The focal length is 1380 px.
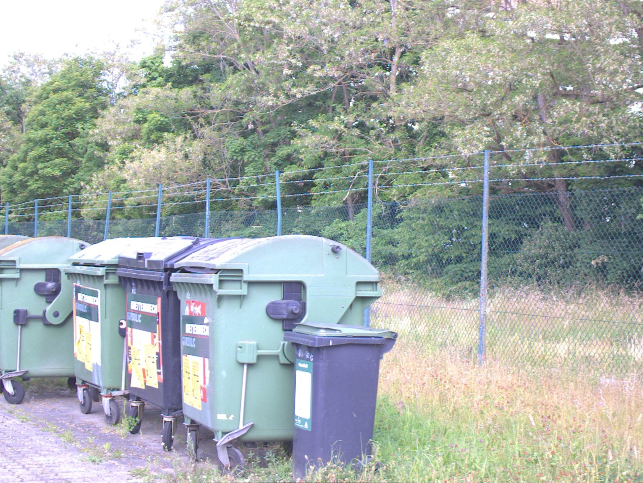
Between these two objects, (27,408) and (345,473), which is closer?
(345,473)

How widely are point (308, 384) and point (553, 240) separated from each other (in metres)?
29.5

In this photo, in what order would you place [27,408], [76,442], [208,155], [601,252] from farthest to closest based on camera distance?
[208,155] → [601,252] → [27,408] → [76,442]

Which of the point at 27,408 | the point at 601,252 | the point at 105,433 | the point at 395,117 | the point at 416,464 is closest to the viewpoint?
the point at 416,464

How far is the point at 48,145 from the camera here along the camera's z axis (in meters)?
71.9

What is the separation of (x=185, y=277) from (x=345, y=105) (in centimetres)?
4120

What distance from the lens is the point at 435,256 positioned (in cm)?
3946

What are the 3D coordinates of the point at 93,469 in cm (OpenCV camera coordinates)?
(-141, 140, 850)

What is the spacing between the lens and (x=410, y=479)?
743 centimetres

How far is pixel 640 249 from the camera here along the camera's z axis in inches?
1273

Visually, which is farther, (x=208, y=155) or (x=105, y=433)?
(x=208, y=155)

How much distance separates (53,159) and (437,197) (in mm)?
35324

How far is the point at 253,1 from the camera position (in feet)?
178

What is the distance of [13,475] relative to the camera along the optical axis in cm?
823

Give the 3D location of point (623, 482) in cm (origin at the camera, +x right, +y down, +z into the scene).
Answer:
(151, 120, 690)

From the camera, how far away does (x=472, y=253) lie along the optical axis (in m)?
39.6

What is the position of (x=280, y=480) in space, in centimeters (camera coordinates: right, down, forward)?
(-24, 138, 799)

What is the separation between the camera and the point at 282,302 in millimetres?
8037

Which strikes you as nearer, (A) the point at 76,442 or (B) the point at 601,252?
(A) the point at 76,442

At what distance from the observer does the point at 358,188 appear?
46.2 metres

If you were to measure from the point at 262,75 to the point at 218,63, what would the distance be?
36.7 feet

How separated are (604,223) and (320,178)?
16726 millimetres

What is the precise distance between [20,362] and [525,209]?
29290mm
